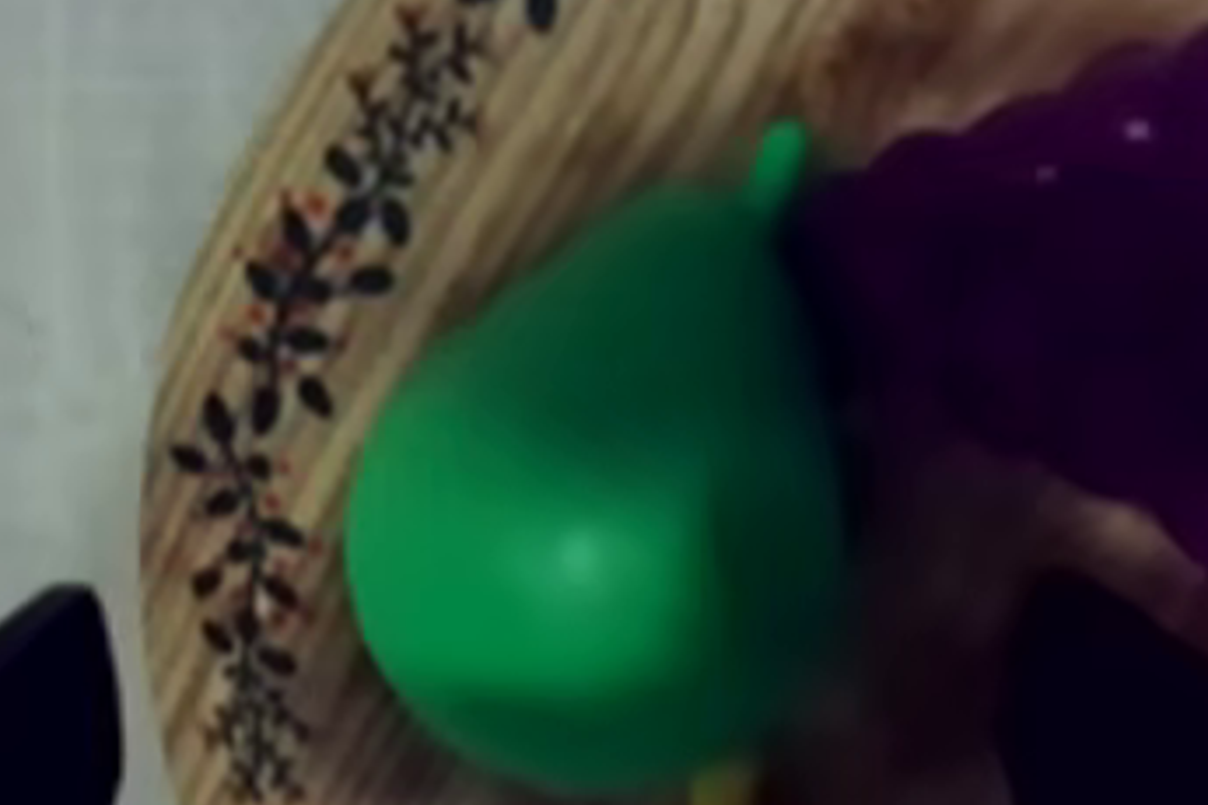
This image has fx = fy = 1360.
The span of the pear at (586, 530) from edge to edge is 7 centimetres.
